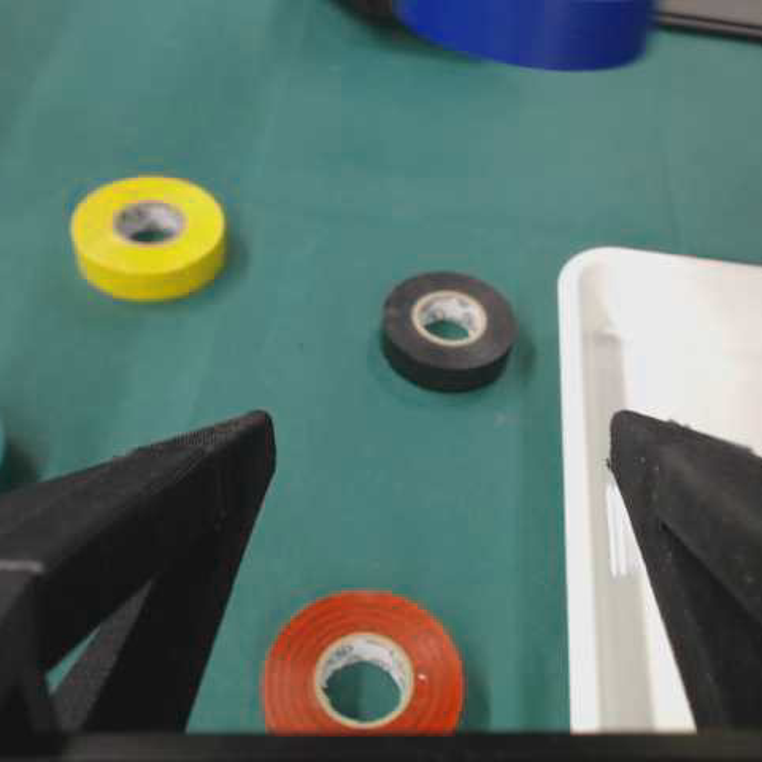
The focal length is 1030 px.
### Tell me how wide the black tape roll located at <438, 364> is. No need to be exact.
Approx. 64 mm.

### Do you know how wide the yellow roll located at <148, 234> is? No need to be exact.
Approx. 71 mm.

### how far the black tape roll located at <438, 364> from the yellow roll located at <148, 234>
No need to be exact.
Approx. 167 mm.

